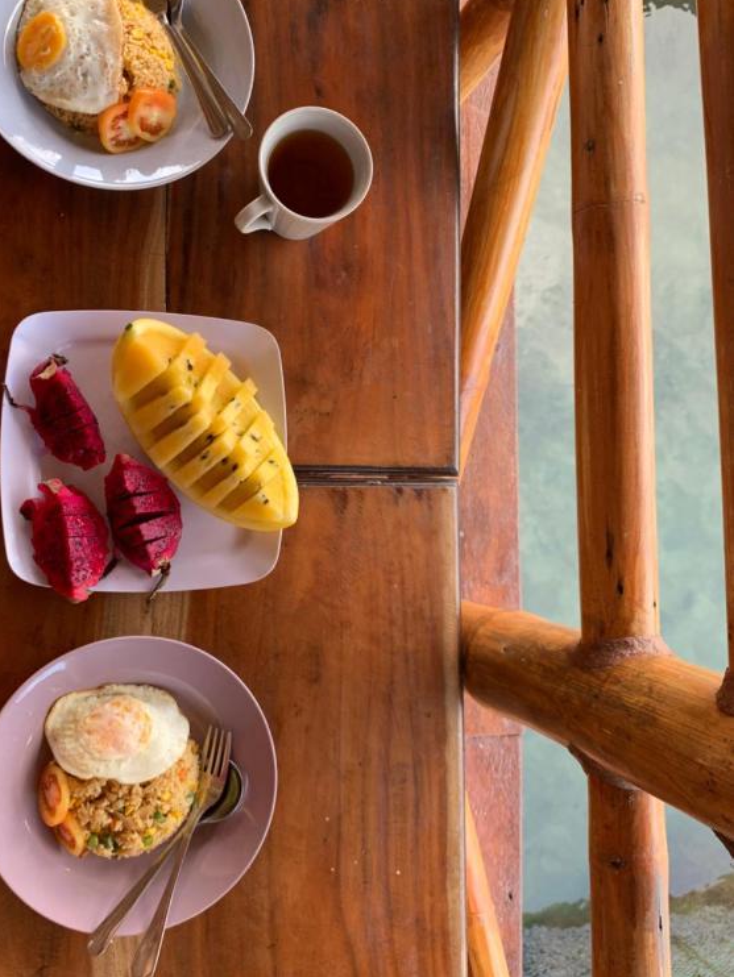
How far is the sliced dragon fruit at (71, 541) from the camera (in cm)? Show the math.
Edges: (49, 480), (82, 602)
Actual size ≈ 10.0 cm
Apparent size = √((82 − 49)² + (602 − 480)²) = 126 px
Focal length ≈ 920 px
Distance from the camera = focal length × actual size / apparent size = 920 × 10.0 / 126 = 73.0 cm
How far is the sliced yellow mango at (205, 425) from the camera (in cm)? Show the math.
Edges: (121, 334), (296, 522)
Actual size ≈ 20.7 cm
Apparent size = √((296 − 121)² + (522 − 334)²) = 257 px
Distance from the camera = focal length × actual size / apparent size = 920 × 20.7 / 257 = 74.1 cm
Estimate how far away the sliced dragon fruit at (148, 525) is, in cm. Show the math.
Edges: (135, 459), (151, 596)
Actual size ≈ 11.2 cm
Apparent size = √((151 − 135)² + (596 − 459)²) = 138 px
Distance from the camera = focal length × actual size / apparent size = 920 × 11.2 / 138 = 74.7 cm
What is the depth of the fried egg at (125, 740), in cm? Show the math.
Edges: (43, 734), (190, 734)
Actual size ≈ 11.8 cm
Apparent size = 190 − 43 = 147 px
Distance from the camera = focal length × actual size / apparent size = 920 × 11.8 / 147 = 73.9 cm
